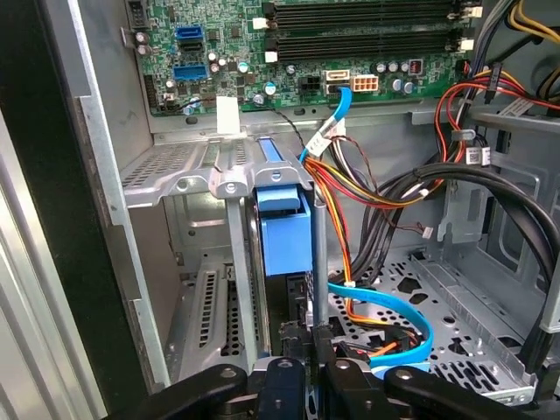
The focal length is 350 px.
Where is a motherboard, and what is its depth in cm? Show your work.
Location: (281, 54)
Edge pixels: (138, 58), (464, 58)
Apparent size = 464 - 138 = 326 px
Physical size ≈ 24.9 cm
Depth = focal length * physical size / apparent size = 350 * 24.9 / 326 = 26.7 cm
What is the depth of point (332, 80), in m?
0.26
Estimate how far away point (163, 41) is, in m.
0.24
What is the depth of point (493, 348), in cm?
22.7
